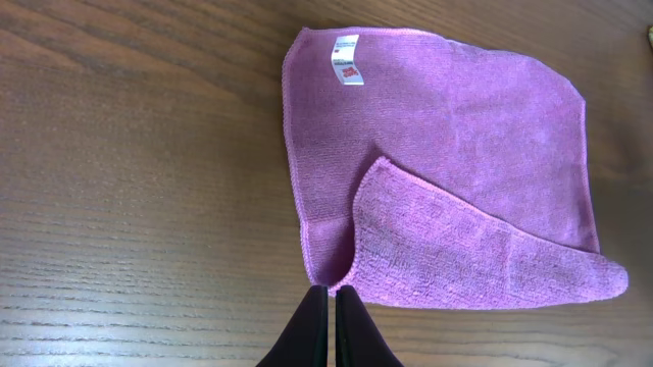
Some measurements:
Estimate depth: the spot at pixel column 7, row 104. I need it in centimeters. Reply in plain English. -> The z-distance from the camera to the spot at pixel column 7, row 104 is 16.8 centimeters.
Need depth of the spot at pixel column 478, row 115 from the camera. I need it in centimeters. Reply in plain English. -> Measured from the camera, the spot at pixel column 478, row 115 is 28.5 centimeters away.
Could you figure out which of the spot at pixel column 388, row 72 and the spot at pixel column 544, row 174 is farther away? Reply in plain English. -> In this photo, of the spot at pixel column 388, row 72 and the spot at pixel column 544, row 174, the more distant one is the spot at pixel column 544, row 174.
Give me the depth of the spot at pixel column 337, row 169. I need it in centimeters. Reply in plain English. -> The distance from the camera to the spot at pixel column 337, row 169 comes out to 22.9 centimeters.
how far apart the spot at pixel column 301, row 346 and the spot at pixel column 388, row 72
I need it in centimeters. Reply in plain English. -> distance from the spot at pixel column 301, row 346 to the spot at pixel column 388, row 72 is roughly 23.0 centimeters
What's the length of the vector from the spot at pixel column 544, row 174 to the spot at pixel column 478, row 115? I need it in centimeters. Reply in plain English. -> The real-world distance between the spot at pixel column 544, row 174 and the spot at pixel column 478, row 115 is approximately 9.4 centimeters.
